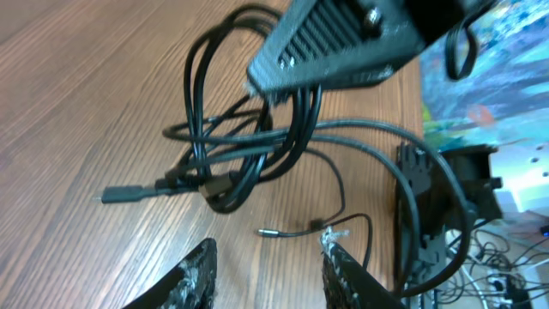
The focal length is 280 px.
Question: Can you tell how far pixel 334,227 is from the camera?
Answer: 42.5 centimetres

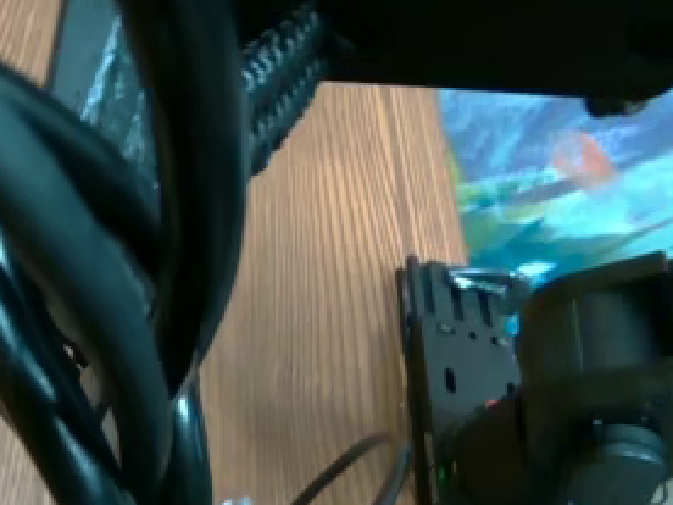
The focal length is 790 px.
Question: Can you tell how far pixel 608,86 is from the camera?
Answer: 12.3 centimetres

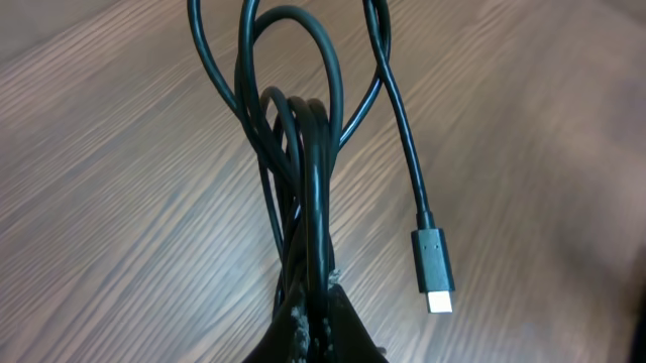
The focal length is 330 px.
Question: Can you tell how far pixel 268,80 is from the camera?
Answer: 41.9 centimetres

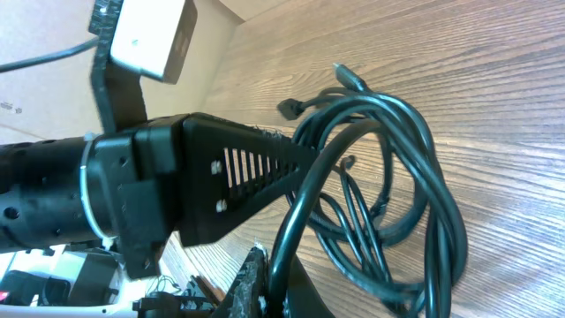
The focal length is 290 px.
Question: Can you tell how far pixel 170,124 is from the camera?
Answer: 12.1 centimetres

